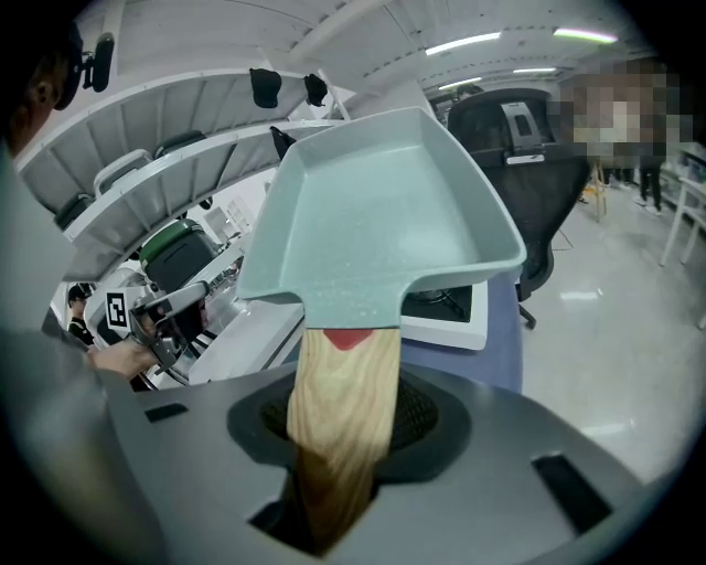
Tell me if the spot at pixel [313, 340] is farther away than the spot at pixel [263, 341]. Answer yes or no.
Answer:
no
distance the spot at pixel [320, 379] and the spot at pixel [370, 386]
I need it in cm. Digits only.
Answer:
2.3
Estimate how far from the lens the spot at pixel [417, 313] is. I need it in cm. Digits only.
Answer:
34.7
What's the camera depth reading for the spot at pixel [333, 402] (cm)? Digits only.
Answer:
6.5
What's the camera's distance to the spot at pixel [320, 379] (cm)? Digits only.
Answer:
7.0
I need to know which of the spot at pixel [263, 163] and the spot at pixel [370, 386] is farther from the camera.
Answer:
spot at pixel [263, 163]
